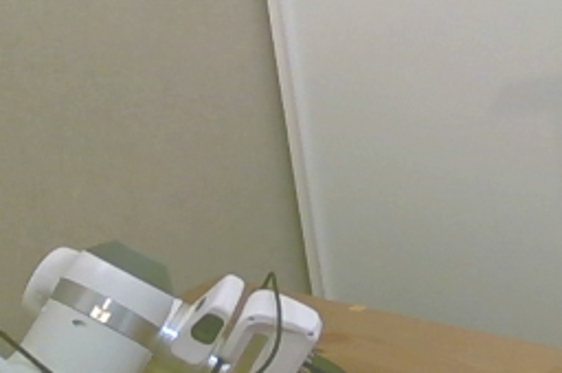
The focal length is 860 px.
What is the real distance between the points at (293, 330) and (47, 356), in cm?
21.7
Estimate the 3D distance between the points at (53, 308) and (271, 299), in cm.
19.5
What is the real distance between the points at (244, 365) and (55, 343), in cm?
19.1
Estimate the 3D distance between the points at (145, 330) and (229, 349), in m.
0.106
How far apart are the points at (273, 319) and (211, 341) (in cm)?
6.0
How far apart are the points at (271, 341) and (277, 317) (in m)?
0.029
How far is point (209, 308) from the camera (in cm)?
78.2
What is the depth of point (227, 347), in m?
0.790
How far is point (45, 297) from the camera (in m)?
0.766
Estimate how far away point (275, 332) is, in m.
0.791
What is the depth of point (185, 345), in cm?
78.2
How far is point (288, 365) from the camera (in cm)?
80.2
